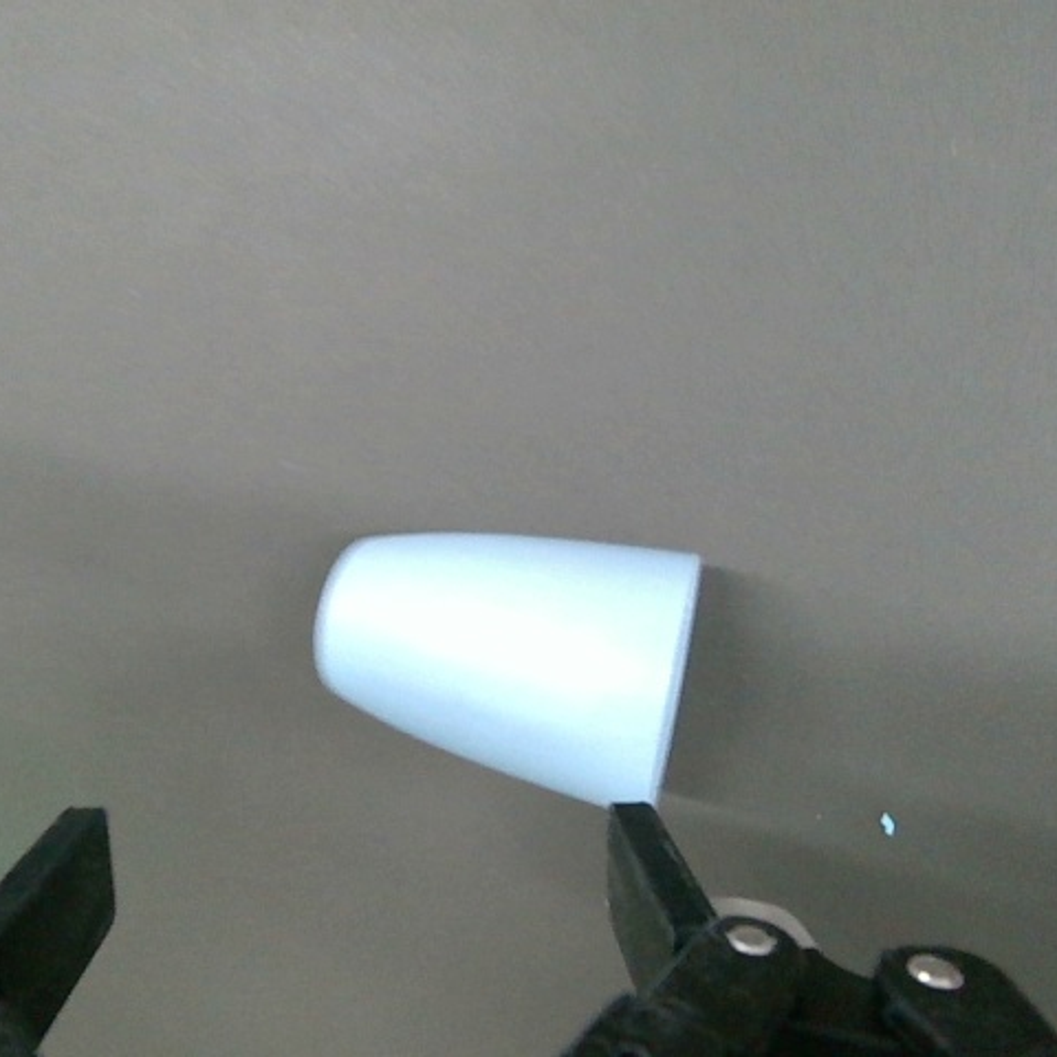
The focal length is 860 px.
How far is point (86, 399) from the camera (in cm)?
33.3
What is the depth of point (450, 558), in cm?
25.8
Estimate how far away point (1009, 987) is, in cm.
9.5
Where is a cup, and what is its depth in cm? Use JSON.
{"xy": [511, 661], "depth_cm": 22.9}
